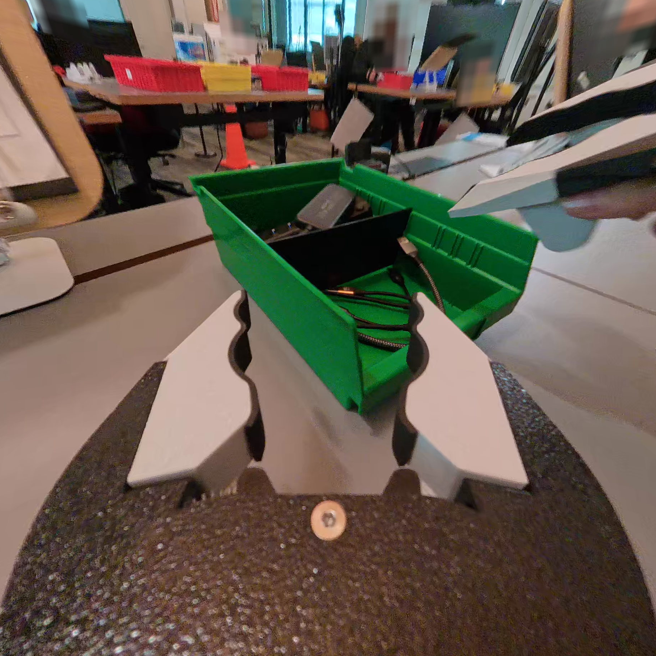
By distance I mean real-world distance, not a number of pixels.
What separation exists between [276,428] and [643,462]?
268 mm

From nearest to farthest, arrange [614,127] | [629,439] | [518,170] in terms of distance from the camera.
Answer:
1. [614,127]
2. [518,170]
3. [629,439]

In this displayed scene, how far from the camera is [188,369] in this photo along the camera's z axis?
0.287 ft

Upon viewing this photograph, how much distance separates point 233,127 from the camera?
297.7cm

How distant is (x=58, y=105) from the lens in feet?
0.80

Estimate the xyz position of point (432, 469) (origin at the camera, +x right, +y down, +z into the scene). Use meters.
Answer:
(0.024, 0.033, 0.068)

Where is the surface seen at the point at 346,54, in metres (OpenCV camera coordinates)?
(0.183, -2.746, 2.839)

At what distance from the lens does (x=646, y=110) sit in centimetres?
15.6

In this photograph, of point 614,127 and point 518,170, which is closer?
point 614,127

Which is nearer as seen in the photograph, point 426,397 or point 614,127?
point 426,397

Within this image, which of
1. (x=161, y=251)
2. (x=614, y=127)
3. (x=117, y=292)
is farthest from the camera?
(x=161, y=251)

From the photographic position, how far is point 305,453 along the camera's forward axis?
203 millimetres

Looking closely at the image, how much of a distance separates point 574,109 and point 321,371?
245 millimetres

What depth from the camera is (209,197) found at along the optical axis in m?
0.27

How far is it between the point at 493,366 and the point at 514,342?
25.0 cm

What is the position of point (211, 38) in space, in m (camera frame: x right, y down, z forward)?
(-0.712, -1.763, 1.729)

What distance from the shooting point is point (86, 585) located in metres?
0.05

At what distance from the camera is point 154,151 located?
1804mm

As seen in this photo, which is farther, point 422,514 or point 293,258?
point 293,258

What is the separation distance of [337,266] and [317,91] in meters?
2.11

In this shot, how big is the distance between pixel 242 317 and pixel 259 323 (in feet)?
0.60

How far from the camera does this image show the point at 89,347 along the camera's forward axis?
26.2 centimetres

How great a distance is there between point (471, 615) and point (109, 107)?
184.3 centimetres
